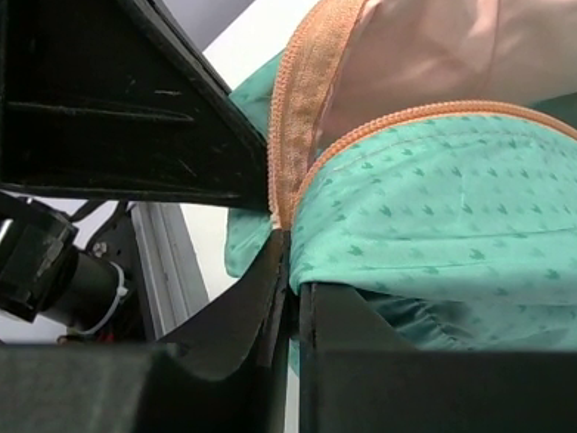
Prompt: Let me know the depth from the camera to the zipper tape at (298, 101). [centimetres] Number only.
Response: 15.8

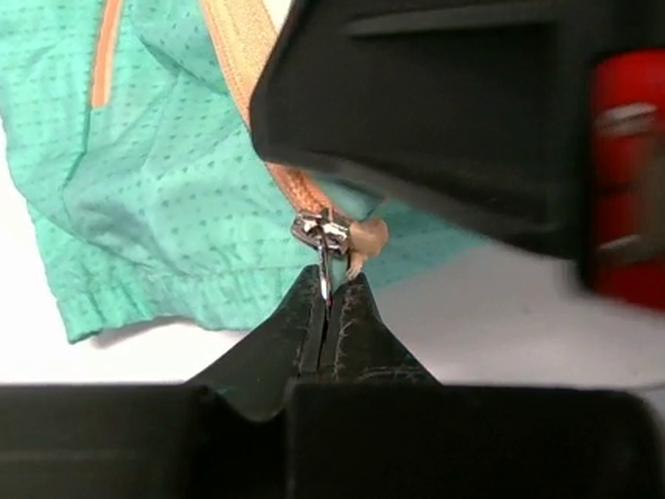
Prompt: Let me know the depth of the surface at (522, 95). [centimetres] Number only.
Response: 7.4

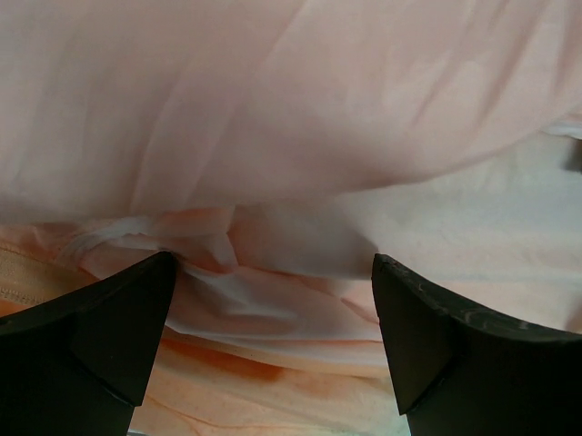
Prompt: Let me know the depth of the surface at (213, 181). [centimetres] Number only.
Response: 14.2

